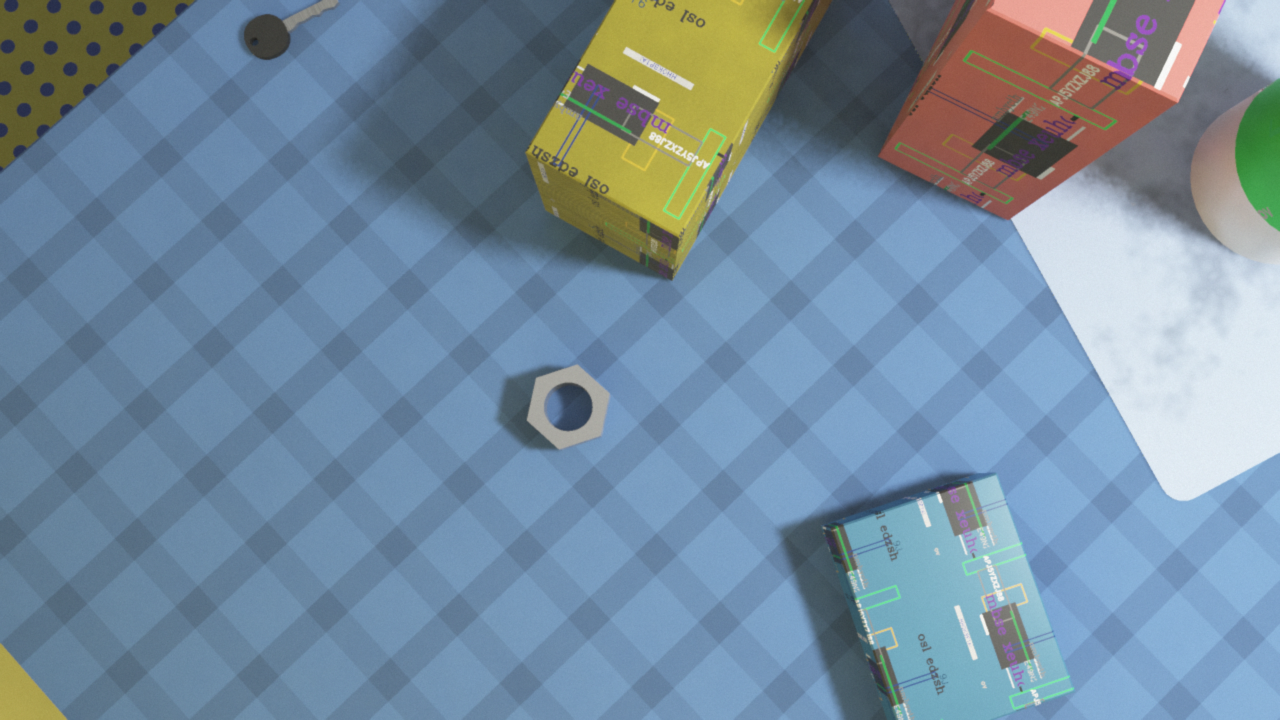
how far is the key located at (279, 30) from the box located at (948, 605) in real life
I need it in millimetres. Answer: Taking depth into account, the box located at (948, 605) and the key located at (279, 30) are 384 mm apart.
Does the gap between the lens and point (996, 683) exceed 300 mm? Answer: yep
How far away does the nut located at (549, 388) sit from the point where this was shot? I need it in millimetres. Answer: The range from the camera to the nut located at (549, 388) is 505 mm.
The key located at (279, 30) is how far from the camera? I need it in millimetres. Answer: The photo places the key located at (279, 30) at a depth of 534 mm.
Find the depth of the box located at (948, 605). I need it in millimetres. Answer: The box located at (948, 605) lies at roughly 485 mm from the camera.
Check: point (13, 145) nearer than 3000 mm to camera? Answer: yep
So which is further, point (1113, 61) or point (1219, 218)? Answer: Of point (1113, 61) and point (1219, 218), the more remote from the camera is point (1219, 218).
